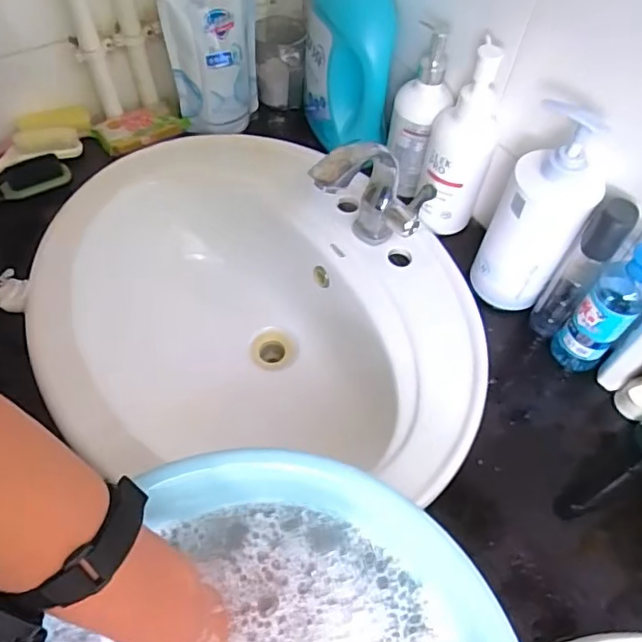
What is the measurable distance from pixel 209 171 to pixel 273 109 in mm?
160

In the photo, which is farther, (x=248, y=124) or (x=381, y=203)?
(x=248, y=124)

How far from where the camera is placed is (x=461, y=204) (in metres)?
0.641

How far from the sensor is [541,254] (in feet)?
1.794

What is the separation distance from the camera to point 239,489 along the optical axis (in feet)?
1.342

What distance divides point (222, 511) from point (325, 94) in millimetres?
528

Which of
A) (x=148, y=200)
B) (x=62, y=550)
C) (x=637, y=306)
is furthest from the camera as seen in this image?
(x=148, y=200)

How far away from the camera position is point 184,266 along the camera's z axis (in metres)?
0.724

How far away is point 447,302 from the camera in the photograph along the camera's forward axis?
0.623 metres

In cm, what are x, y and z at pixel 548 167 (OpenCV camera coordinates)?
(20.8, -14.1, 51.0)

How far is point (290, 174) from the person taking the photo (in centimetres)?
72.3

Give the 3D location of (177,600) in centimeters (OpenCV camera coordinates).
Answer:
(-8.6, 16.8, 33.6)

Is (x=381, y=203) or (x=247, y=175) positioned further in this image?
(x=247, y=175)

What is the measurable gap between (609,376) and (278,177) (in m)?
0.451

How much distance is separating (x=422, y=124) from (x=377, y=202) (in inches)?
3.95

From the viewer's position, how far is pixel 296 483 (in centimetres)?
40.5

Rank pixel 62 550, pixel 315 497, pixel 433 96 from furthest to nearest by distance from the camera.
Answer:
pixel 433 96 > pixel 315 497 > pixel 62 550

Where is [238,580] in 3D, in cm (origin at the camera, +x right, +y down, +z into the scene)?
(-5.8, 18.1, 39.2)

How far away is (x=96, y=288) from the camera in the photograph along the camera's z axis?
71.2 centimetres

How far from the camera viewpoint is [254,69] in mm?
766

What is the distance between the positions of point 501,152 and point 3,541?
564mm

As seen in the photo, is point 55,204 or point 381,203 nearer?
point 381,203

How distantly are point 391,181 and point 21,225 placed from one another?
18.83 inches
